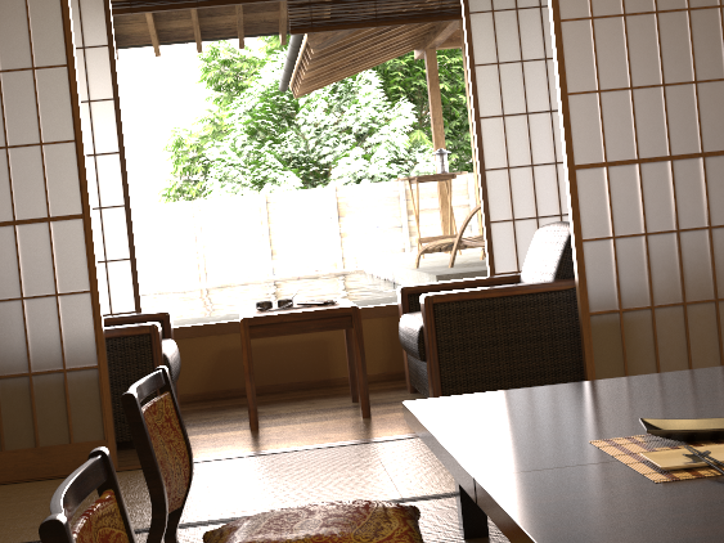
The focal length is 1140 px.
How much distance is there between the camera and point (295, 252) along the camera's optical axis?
1224 cm

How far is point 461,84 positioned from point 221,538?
16.6 meters

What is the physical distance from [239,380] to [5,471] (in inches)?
74.6

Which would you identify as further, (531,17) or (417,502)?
(531,17)

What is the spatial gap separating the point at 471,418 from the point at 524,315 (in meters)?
2.12

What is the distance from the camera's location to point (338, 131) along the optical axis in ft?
56.0

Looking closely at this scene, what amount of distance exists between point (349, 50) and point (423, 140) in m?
10.3

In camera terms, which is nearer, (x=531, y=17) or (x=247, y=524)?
(x=247, y=524)

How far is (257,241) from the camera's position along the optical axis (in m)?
12.2

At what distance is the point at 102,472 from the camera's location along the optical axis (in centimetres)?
181

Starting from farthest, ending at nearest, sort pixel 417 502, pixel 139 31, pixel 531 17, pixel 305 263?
pixel 305 263 → pixel 531 17 → pixel 139 31 → pixel 417 502

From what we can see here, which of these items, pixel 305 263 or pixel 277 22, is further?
pixel 305 263

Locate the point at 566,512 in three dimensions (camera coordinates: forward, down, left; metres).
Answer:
(1.92, 0.40, -0.34)

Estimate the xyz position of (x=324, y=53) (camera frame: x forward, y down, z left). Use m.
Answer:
(8.63, -1.66, 0.28)

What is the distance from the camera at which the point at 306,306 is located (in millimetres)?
5221

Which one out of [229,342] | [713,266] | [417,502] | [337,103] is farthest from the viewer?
[337,103]

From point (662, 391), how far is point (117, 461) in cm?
233

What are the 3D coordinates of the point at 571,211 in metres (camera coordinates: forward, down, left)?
(4.59, -0.24, -0.84)

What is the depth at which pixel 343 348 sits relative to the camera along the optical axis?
20.3ft

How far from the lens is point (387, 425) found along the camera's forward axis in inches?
191

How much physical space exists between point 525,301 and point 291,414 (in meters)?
1.24

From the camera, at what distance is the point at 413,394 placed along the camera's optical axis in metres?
5.62

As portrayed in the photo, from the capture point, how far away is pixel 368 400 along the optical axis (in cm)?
508
